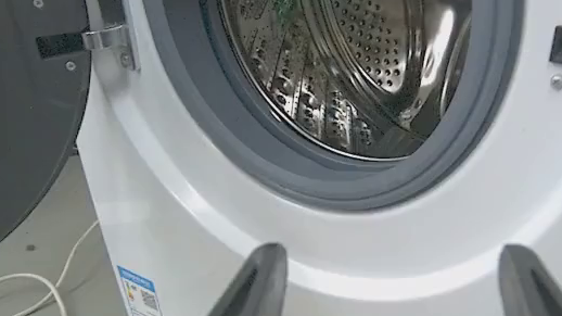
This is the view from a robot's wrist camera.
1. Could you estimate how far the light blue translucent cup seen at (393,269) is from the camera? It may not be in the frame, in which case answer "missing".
missing
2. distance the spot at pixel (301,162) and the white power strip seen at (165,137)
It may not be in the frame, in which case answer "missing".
missing
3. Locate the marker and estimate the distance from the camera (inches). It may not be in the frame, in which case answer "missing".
missing
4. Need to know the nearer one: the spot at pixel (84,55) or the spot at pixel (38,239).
Closer: the spot at pixel (84,55)
